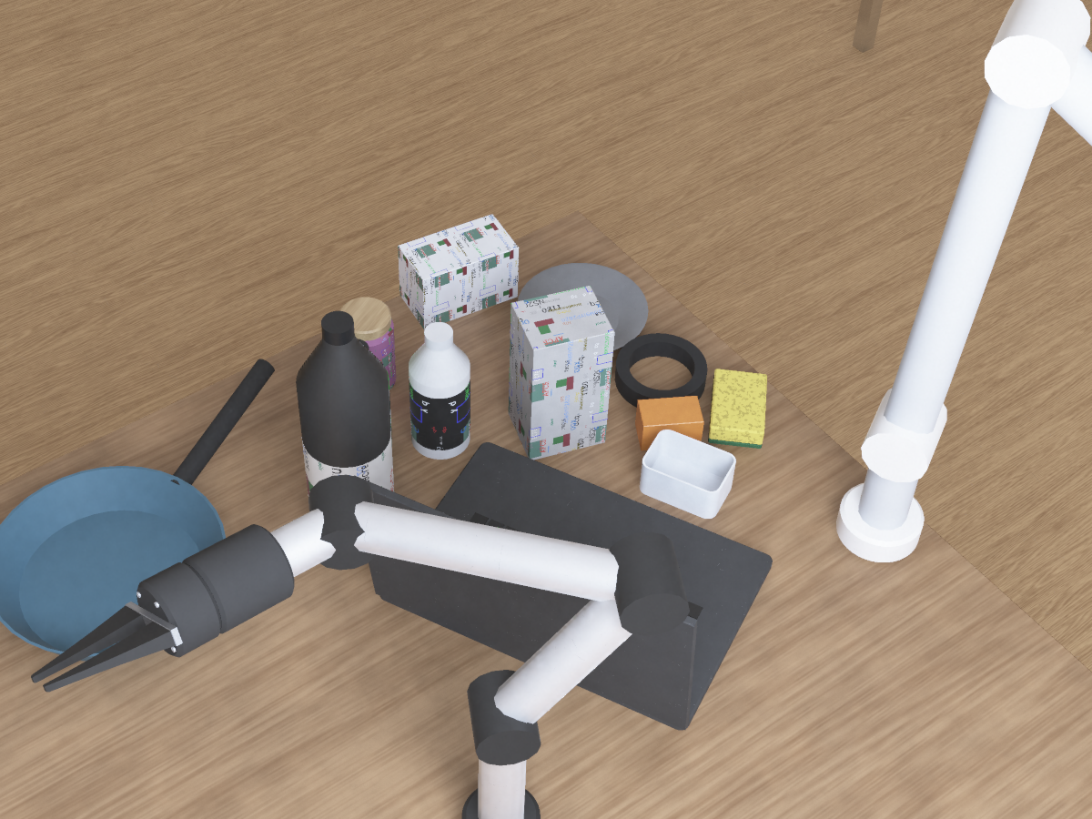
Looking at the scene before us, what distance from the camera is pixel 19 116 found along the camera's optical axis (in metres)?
3.532

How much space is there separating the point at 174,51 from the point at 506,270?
6.315ft

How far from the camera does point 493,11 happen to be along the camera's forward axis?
3.830 m

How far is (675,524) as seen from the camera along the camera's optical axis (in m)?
1.829

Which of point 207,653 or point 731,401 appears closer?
point 207,653

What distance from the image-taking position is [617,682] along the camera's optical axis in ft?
5.423

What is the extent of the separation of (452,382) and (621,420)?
9.00 inches

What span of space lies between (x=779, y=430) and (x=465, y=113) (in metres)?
1.817

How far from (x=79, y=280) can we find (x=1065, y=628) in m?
1.854

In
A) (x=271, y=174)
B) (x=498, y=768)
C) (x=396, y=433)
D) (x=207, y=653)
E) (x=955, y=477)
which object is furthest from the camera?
(x=271, y=174)

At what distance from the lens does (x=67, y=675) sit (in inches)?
51.43

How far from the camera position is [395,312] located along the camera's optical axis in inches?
80.58

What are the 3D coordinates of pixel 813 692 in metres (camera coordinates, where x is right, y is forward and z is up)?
(0.265, 1.708, -0.280)

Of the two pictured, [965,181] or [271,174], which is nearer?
[965,181]

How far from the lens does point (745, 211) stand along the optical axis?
11.172 ft

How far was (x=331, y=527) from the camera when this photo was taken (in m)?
1.420

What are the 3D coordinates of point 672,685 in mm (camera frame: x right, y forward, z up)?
(117, 1601, -256)
